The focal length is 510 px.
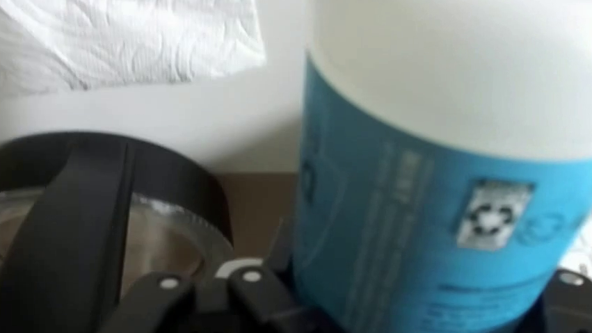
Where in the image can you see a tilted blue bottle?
(453, 193)

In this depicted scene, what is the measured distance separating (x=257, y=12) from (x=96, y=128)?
0.367 ft

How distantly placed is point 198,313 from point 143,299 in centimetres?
1.3

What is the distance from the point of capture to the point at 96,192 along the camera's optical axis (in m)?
0.222

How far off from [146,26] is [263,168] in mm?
115

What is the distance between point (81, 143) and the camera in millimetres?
256

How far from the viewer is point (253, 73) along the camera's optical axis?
0.242 meters

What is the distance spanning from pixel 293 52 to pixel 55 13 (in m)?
0.101

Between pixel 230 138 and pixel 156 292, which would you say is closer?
pixel 156 292

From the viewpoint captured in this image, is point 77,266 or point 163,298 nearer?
point 163,298

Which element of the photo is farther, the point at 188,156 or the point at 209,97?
the point at 188,156

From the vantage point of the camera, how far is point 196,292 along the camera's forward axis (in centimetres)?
12.1

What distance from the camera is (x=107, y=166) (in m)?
0.239

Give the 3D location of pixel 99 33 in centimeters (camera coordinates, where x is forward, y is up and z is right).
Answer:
(21.9, 5.7, -8.4)

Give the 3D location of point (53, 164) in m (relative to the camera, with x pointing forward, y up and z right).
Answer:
(0.250, 0.001, -0.120)

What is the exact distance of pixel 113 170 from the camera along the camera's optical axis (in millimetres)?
237

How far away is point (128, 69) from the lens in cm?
23.5

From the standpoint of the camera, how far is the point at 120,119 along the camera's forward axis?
0.262m
